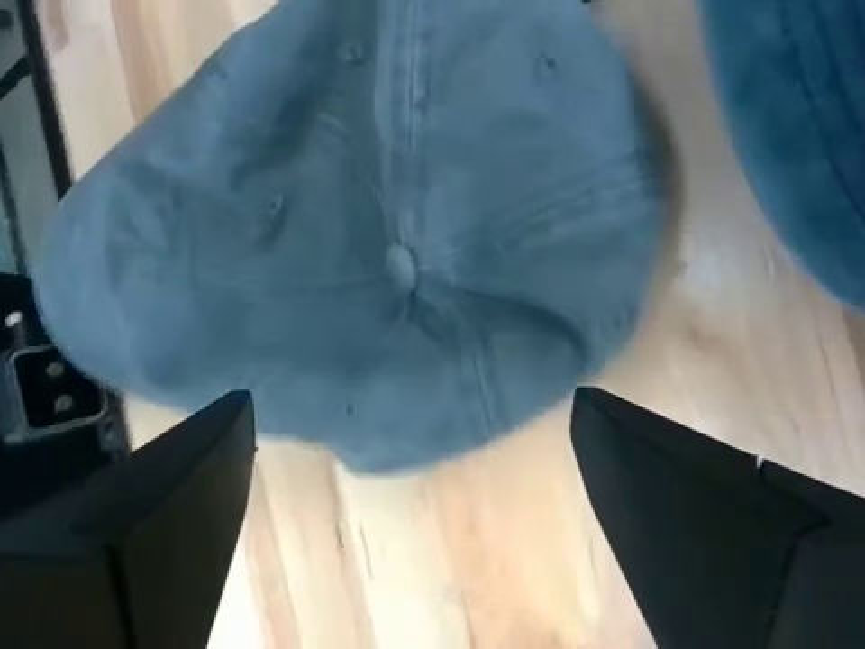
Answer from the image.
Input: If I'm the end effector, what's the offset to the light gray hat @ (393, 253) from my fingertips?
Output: Left 0.3 cm, up 0.7 cm, forward 9.8 cm.
